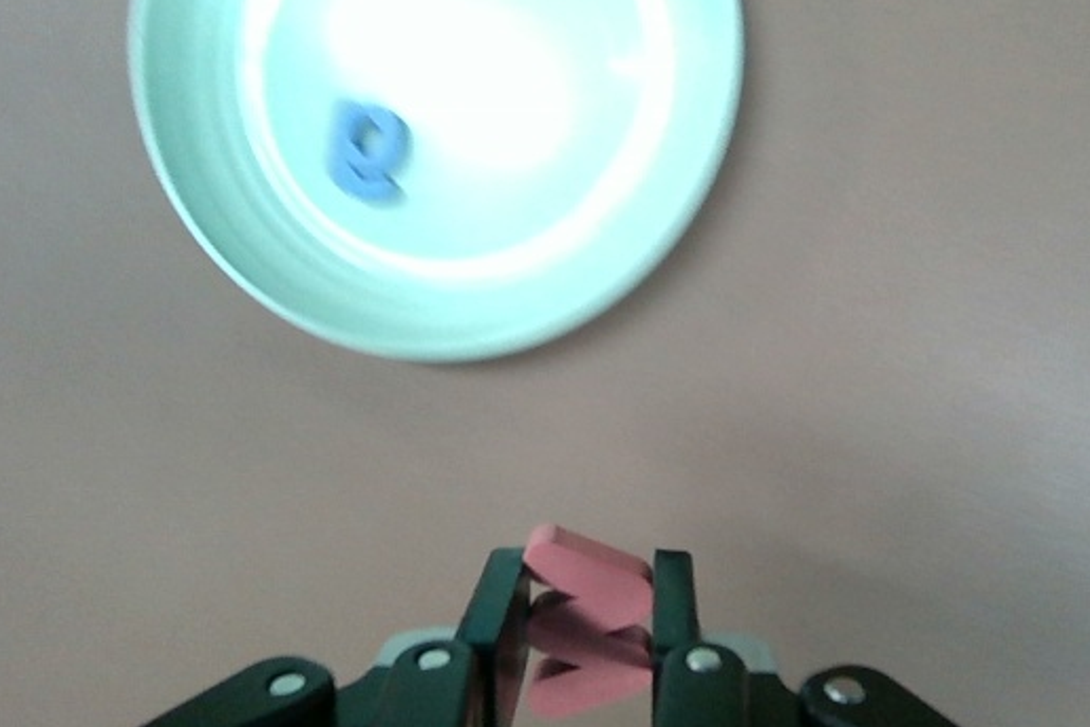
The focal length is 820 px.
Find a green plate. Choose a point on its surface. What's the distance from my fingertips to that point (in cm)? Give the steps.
Where the fingertips would meet: at (588, 623), depth ≈ 16.4 cm
Green plate: at (438, 24), depth ≈ 28.1 cm
Ahead = object depth − fingertip depth = 28.1 − 16.4 = 11.7 cm
Right of the fingertips ≈ -5.9 cm
Down from the fingertips ≈ -16.2 cm
Total distance = √(ahead² + right² + down²) = √(11.7² + (-5.9)² + (-16.2)²) = 20.8 cm
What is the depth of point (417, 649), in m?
0.12
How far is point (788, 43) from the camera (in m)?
0.28
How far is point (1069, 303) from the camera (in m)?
0.28
